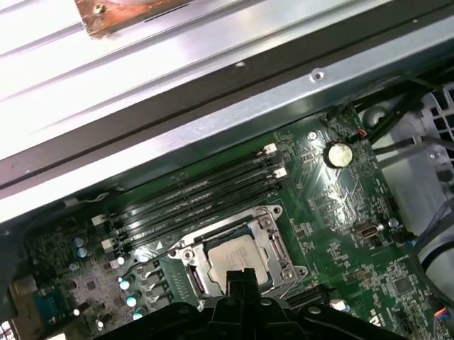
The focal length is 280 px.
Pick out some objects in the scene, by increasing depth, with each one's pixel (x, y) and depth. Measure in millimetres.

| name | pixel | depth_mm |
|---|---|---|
| black cable | [446, 222] | 185 |
| black cable | [441, 211] | 191 |
| black cable | [413, 259] | 222 |
| black cable | [449, 145] | 234 |
| green motherboard | [338, 219] | 237 |
| black cable | [434, 254] | 240 |
| black cable | [405, 143] | 254 |
| black cable | [360, 105] | 255 |

